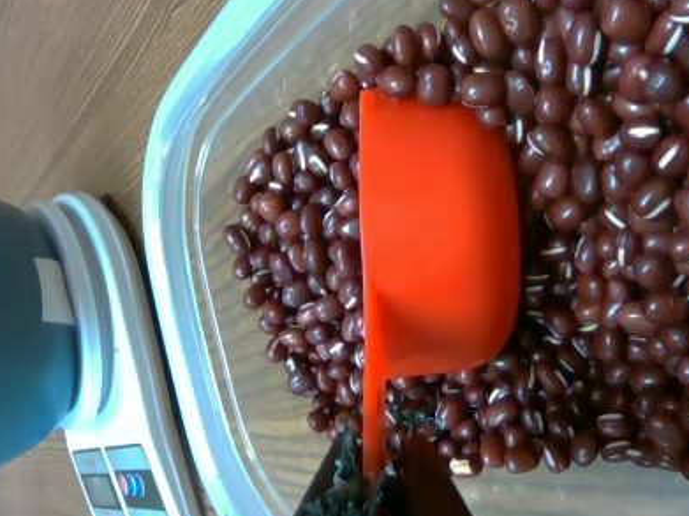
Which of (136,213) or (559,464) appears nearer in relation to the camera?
(559,464)

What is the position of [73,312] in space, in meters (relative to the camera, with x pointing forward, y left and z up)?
(0.318, 0.143, -0.029)

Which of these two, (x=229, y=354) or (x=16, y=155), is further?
(x=16, y=155)

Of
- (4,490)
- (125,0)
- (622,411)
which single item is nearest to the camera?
(622,411)

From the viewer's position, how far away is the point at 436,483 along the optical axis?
7.1 centimetres

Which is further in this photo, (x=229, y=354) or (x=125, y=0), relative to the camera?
(x=125, y=0)

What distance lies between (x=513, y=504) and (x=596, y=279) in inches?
3.65

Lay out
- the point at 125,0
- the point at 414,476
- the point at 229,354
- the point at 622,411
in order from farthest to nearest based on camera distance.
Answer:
the point at 125,0 → the point at 229,354 → the point at 622,411 → the point at 414,476

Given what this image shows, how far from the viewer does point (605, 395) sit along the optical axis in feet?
0.360

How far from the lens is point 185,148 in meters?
0.135

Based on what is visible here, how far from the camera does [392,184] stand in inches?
4.01

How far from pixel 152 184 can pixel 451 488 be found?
102mm

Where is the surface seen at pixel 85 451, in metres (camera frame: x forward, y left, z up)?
(0.397, 0.170, -0.128)

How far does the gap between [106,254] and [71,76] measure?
0.154m

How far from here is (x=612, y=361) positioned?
0.347ft

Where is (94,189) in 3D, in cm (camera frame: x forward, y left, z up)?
(39.6, 16.5, 4.6)

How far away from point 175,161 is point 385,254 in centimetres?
6.3

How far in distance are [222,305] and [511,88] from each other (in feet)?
0.671

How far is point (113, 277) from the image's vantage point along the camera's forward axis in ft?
1.065

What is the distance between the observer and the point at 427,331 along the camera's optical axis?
0.103m

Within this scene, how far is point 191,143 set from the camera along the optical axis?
0.134m

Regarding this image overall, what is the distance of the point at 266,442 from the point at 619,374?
0.630 feet

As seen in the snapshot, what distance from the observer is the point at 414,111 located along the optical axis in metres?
0.108
